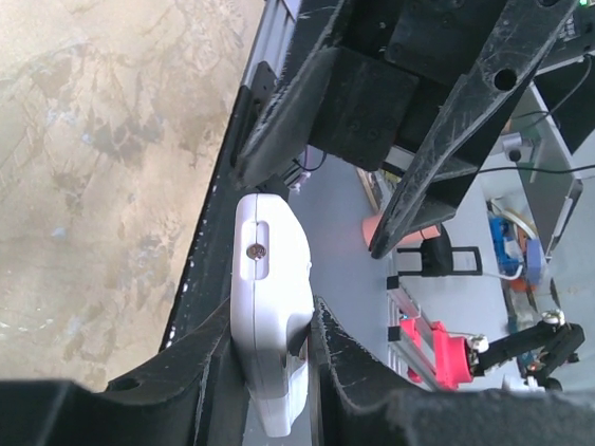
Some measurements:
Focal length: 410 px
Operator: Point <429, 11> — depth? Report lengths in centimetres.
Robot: 17.1 cm
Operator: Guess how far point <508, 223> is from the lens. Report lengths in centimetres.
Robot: 261.2 cm
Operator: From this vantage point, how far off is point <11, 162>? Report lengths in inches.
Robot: 9.8 in
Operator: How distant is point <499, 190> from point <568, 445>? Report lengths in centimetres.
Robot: 308.3 cm
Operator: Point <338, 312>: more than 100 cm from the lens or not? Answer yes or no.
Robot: no
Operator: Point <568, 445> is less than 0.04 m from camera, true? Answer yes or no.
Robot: yes
